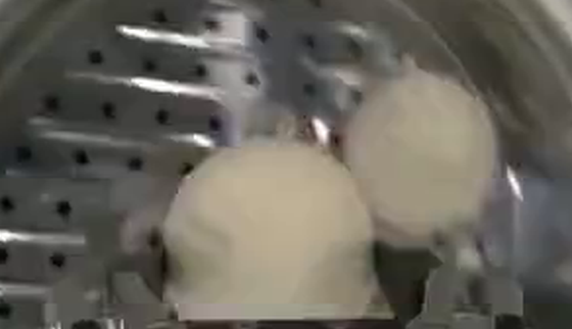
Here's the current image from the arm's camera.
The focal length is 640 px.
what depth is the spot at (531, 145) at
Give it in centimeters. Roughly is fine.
roughly 32 cm
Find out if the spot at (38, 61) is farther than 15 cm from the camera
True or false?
true
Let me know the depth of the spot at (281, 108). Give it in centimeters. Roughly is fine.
roughly 31 cm
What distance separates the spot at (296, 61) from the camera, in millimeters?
roughly 315 mm
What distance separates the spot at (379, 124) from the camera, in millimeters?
roughly 293 mm
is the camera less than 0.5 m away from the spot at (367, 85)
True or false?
true
